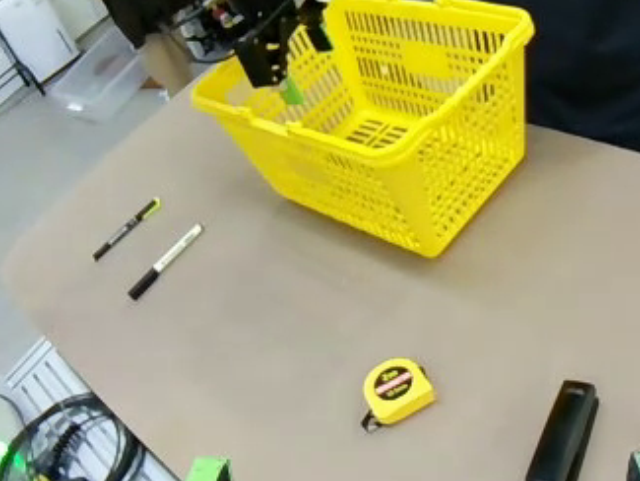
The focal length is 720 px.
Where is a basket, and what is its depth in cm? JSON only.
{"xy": [349, 156], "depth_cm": 65.3}
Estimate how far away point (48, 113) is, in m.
3.418
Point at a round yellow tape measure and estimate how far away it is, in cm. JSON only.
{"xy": [396, 387], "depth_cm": 66.9}
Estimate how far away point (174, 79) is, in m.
2.684
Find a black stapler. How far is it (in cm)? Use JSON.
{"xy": [568, 428], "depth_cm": 56.8}
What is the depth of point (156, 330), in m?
0.839
